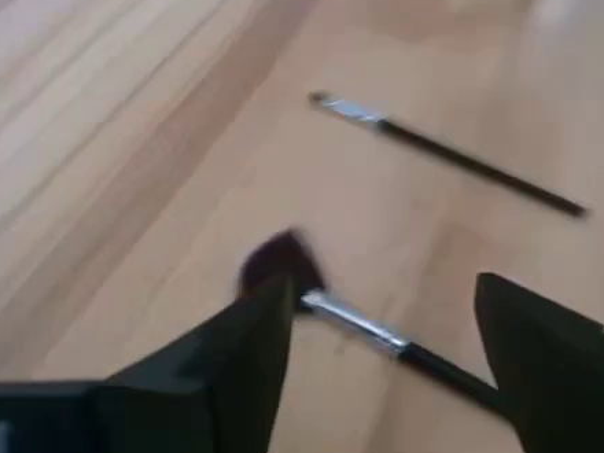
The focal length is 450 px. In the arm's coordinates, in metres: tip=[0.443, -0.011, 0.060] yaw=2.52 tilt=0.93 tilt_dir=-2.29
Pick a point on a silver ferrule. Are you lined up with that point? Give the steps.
Silver ferrule: at (324, 305)
Spot straight below the gripper: (355, 365)
Offset right in the image ≈ -0.012 m
Offset up in the image ≈ 0.022 m
Image right, in the arm's axes = (cos(yaw), sin(yaw)) = (cos(2.52), sin(2.52)) = (-0.813, 0.582)
Image up, in the arm's axes = (-sin(yaw), cos(yaw)) = (-0.582, -0.813)
Move = offset right × image right + offset up × image up = -0.012 × (-0.813, 0.582) + 0.022 × (-0.582, -0.813) = (-0.003, -0.025) m
Target = tip + move = (0.443, -0.011) + (-0.003, -0.025) = (0.440, -0.036) m
Length of the move = √((-0.003)² + (-0.025)²) = 0.025 m
Lined up (within 0.02 m)? 0.025 ≥ 0.02, so no
